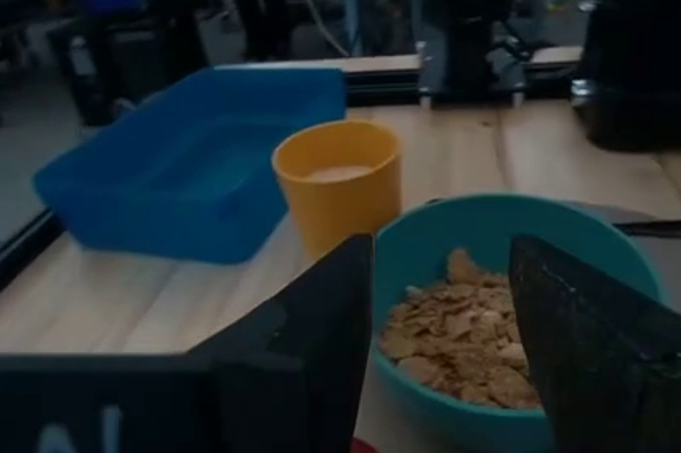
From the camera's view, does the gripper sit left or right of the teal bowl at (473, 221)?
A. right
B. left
B.
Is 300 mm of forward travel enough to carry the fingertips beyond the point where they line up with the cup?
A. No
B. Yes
B.
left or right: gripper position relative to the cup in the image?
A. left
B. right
B.
